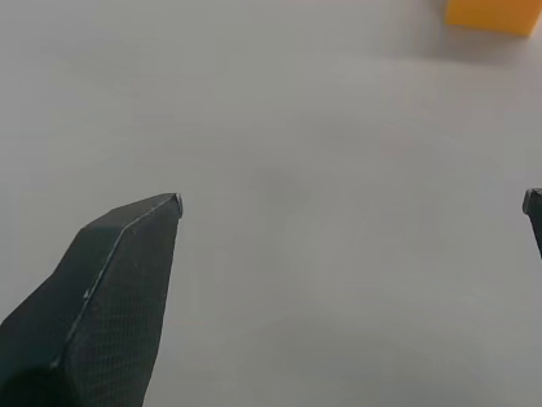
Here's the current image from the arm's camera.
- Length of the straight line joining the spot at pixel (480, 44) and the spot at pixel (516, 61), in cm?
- ~1.4 centimeters.
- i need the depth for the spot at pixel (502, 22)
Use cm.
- ~16.5 centimeters.
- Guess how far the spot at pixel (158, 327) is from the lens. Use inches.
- ~3.5 inches.
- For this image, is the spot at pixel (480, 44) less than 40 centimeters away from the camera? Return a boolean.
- True
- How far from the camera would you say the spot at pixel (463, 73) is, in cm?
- ~16.7 centimeters.
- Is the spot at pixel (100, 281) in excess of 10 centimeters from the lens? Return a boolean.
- False
